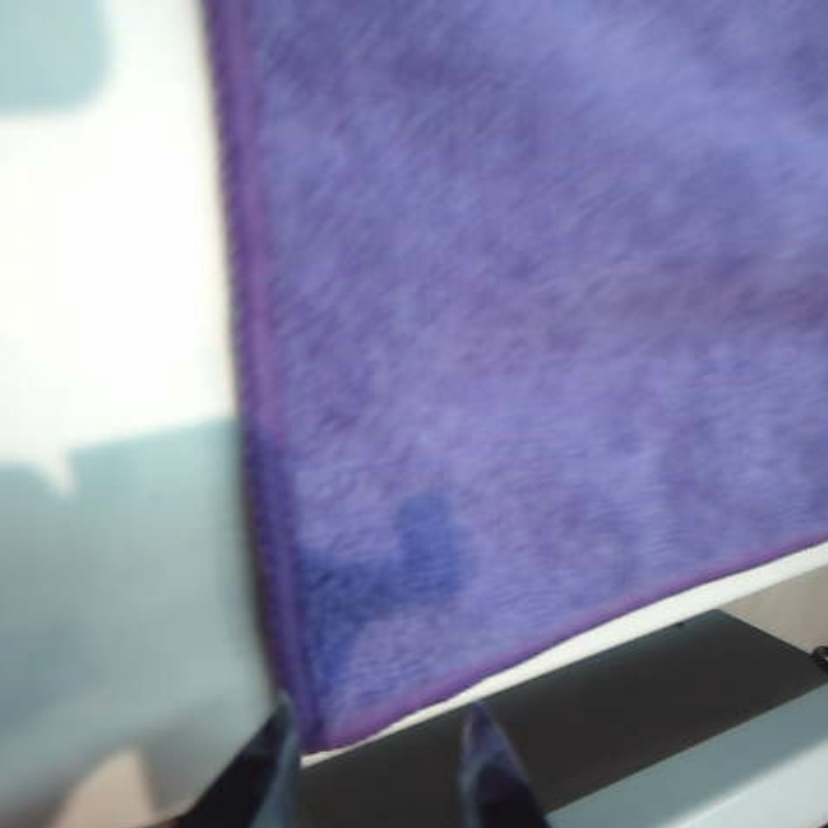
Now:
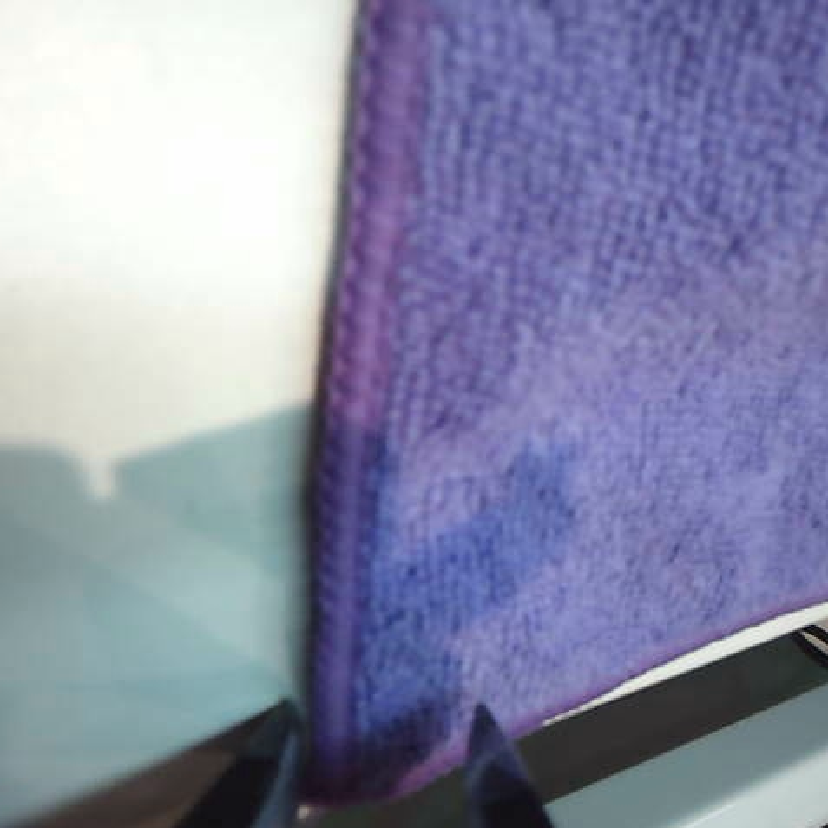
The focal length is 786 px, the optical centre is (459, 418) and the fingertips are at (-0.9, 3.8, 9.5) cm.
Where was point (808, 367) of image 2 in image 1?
[645, 361]
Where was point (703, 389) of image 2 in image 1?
[558, 384]
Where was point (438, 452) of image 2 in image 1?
[335, 442]
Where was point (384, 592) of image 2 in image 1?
[313, 557]
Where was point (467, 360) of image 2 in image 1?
[342, 367]
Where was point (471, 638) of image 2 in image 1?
[397, 596]
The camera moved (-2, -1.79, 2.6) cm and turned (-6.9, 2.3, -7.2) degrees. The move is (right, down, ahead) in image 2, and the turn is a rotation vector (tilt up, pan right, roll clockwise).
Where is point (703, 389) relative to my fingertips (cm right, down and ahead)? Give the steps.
Same point in image 1: (558, 384)
Lens distortion: small
Corrected for the turn = (558, 384) rotated by (6.9, -2.3, 7.2) degrees = (537, 300)
Parallax in x = 537 − 703 = -166 px
Pixels from centre = 537 − 459 = 78 px
Depth = (focal length × move right − pixels from centre × move ahead) / parallax = (786 × (-2) − 78 × 2.6) / (-166) = (-1572 − 202.8) / (-166) = -1774.8 / (-166) = 10.7 cm
Right of the camera = (x − centre x) × depth / focal length = (703 − 459) × 10.7 / 786 = 3.3 cm
Down from the camera = (y − centre y) × depth / focal length = (389 − 418) × 10.7 / 786 = -0.4 cm
From the fingertips = (right, down, depth) − fingertips = (3.3, -0.4, 10.7) − (-0.9, 3.8, 9.5) = (4.2, -4.2, 1.2) cm
Between the fingers? no
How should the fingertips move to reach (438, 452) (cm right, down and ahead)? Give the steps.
Same point in image 1: (335, 442)
Lens distortion: small
Corrected for the turn = (335, 442) rotated by (6.9, -2.3, 7.2) degrees = (306, 329)
Parallax in x = 306 − 438 = -132 px
Pixels from centre = 306 − 459 = -153 px
Depth = (focal length × move right − pixels from centre × move ahead) / parallax = (786 × (-2) − (-153) × 2.6) / (-132) = (-1572 − (-397.8)) / (-132) = -1174.2 / (-132) = 8.9 cm
Right of the camera = (x − centre x) × depth / focal length = (438 − 459) × 8.9 / 786 = -0.2 cm
Down from the camera = (y − centre y) × depth / focal length = (452 − 418) × 8.9 / 786 = 0.4 cm
From the fingertips = (right, down, depth) − fingertips = (-0.2, 0.4, 8.9) − (-0.9, 3.8, 9.5) = (0.7, -3.4, -0.6) cm
Between the fingers? no
